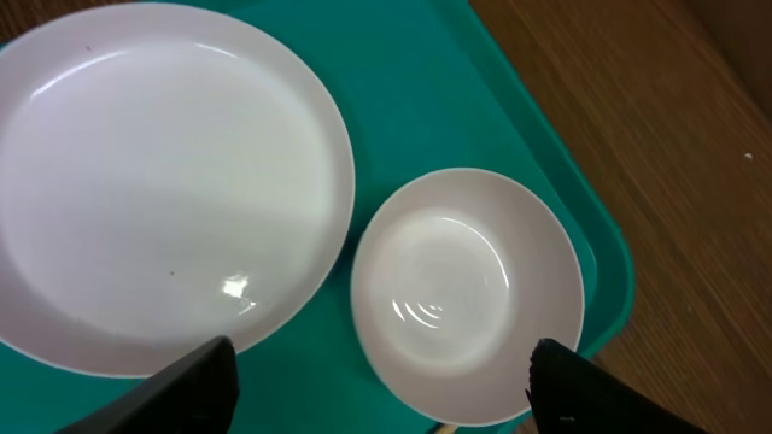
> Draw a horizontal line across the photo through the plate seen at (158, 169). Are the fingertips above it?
no
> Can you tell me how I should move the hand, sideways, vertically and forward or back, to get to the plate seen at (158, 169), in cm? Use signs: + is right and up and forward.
[-12.0, +0.7, +12.6]
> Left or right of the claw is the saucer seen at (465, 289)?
right
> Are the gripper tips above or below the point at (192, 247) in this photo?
below
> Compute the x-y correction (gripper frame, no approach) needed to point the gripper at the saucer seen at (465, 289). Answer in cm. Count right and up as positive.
[+4.8, -6.5]
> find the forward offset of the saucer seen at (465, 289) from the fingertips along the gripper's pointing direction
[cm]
12.1
